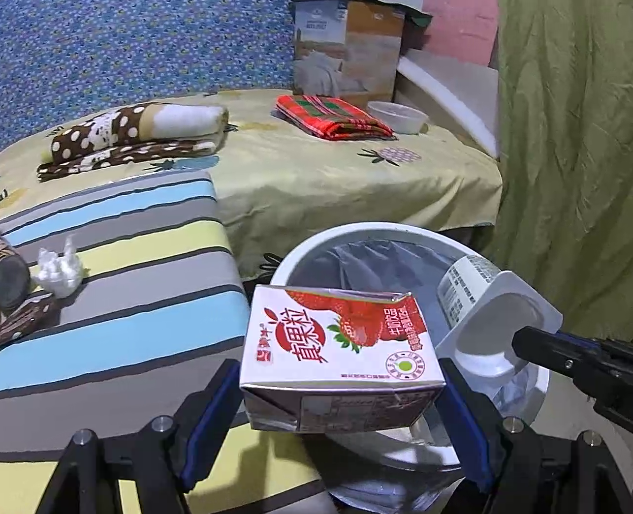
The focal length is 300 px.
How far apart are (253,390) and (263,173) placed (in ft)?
1.713

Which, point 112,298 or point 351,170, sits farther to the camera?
point 351,170

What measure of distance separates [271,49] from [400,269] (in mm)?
1346

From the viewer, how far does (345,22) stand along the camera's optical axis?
851mm

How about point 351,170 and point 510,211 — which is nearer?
point 351,170

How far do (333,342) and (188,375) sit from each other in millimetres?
113

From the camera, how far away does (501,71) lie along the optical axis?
656mm

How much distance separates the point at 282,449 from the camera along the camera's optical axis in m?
0.138

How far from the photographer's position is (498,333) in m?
0.143

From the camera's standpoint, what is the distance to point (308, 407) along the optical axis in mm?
94

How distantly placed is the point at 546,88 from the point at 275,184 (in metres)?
0.850

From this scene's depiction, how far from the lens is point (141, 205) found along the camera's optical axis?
1.016 feet

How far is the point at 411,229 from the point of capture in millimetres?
311

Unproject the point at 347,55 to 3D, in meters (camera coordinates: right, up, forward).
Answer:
(0.102, 0.761, 0.952)

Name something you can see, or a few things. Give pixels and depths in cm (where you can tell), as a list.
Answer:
- bed [340, 175]: 60.4 cm
- crumpled white tissue [59, 271]
- white bowl [398, 117]: 96.4 cm
- counter [108, 317]: 18.7 cm
- red checked cloth [335, 117]: 78.9 cm
- can [3, 271]

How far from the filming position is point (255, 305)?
0.114 metres

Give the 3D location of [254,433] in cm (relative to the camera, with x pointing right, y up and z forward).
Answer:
(-3.5, -9.5, 14.3)

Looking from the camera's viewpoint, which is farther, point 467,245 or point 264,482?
point 467,245
